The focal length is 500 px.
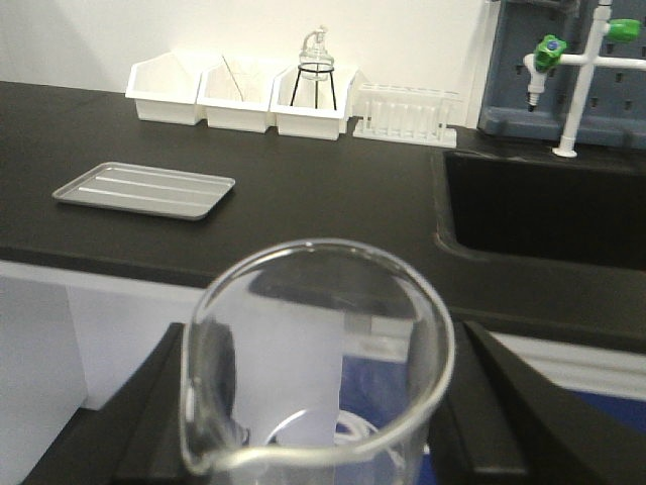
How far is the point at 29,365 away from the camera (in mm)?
1043

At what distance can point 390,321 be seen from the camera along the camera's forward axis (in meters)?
0.10

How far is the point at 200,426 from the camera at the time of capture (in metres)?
0.09

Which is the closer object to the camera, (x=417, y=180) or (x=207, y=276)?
(x=207, y=276)

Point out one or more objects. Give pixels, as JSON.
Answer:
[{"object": "beaker", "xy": [318, 373]}]

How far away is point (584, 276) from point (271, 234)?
40.8 cm

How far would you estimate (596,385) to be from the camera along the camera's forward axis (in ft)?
1.73

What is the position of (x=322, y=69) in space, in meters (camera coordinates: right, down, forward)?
(0.000, -0.337, 1.070)

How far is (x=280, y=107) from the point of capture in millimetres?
1036

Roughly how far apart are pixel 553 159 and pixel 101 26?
3.647 ft

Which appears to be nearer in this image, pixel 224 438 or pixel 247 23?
pixel 224 438

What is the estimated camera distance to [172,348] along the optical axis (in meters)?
0.11

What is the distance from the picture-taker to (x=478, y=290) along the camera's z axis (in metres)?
0.54

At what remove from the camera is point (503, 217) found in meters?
1.04

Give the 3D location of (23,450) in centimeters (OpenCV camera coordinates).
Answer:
(-64.6, 48.4, 108.2)

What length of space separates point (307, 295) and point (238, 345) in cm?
2.0

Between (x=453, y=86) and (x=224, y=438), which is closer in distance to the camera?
(x=224, y=438)

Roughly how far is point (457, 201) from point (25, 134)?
0.88m
